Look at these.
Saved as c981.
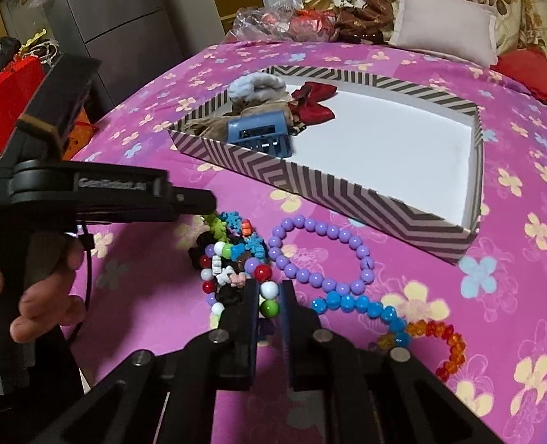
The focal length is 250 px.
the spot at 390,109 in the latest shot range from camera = 0.279 metres
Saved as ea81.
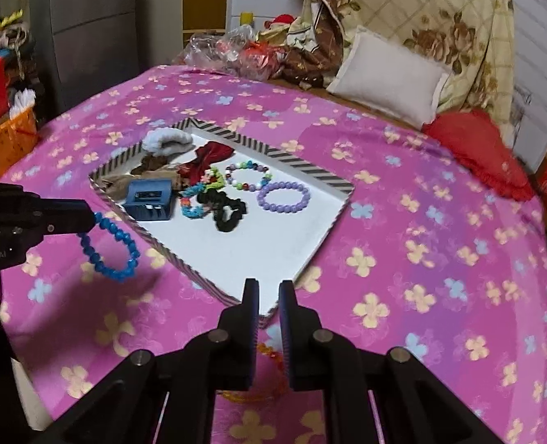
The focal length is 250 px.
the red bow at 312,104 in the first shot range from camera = 0.284 metres
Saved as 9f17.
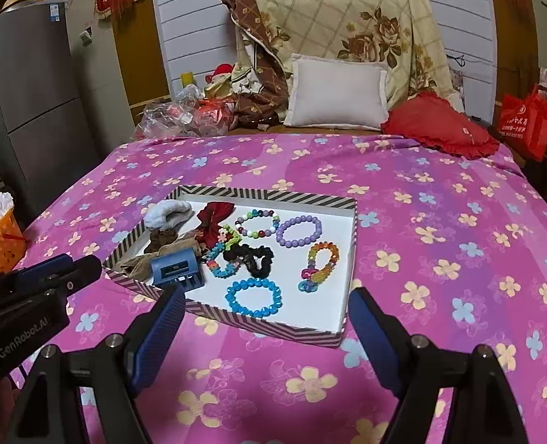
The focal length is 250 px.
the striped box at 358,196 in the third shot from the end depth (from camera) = 0.160 metres
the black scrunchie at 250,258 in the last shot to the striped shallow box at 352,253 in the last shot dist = 0.127 metres
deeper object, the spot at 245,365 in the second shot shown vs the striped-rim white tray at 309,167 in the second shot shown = the striped-rim white tray at 309,167 in the second shot shown
